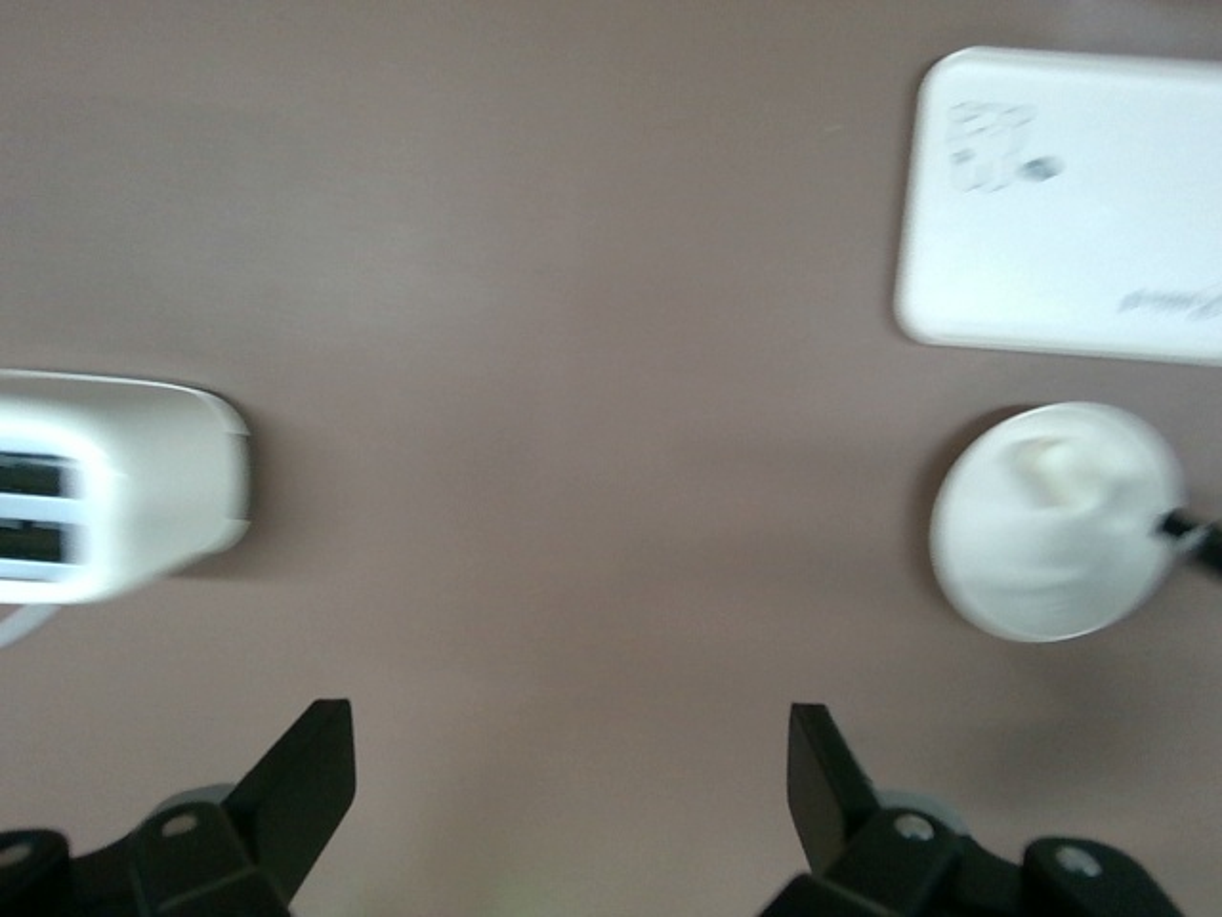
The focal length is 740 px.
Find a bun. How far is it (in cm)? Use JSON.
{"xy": [1060, 472], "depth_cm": 60.9}
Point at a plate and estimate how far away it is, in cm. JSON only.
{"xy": [1032, 562], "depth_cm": 62.0}
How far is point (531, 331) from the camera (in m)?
0.59
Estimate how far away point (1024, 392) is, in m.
0.61
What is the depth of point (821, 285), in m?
0.59
